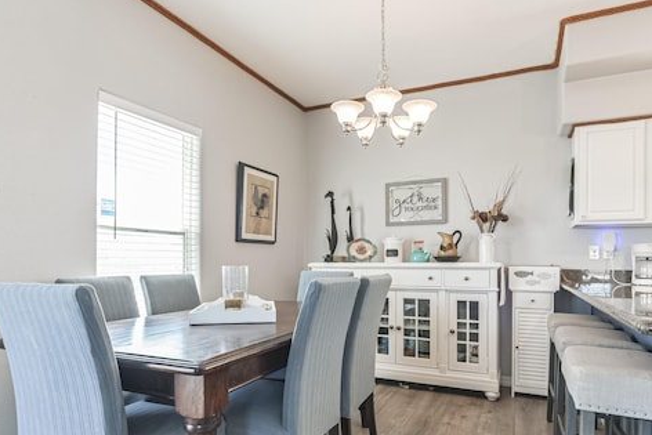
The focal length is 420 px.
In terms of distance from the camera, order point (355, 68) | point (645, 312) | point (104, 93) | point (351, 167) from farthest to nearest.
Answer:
point (351, 167)
point (355, 68)
point (104, 93)
point (645, 312)

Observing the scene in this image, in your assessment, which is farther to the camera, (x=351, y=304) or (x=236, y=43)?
(x=236, y=43)

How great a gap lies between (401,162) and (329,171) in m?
0.81

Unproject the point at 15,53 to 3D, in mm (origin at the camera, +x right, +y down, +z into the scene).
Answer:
(-1502, -791, 2082)

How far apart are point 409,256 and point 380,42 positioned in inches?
76.6

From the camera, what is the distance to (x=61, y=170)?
2241mm

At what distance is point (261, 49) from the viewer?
3.45 meters

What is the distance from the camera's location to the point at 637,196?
3028 mm

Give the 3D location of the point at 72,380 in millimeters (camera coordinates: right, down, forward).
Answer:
(-727, 468, 1170)

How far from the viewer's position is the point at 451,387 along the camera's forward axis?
3.37m

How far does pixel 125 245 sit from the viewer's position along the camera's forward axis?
2634 mm

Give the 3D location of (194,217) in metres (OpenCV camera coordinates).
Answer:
(-0.99, 0.01, 3.15)

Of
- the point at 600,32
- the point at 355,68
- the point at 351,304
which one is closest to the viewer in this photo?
the point at 351,304

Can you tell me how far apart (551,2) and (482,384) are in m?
2.76

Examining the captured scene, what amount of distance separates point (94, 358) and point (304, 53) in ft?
9.78

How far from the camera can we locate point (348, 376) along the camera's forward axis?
2.02m

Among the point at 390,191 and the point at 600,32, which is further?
the point at 390,191

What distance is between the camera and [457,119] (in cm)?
406

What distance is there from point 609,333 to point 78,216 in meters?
2.84

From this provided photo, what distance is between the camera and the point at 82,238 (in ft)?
7.61

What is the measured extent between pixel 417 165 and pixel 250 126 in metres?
1.65

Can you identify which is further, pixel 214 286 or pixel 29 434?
pixel 214 286

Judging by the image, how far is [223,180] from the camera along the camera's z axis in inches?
136
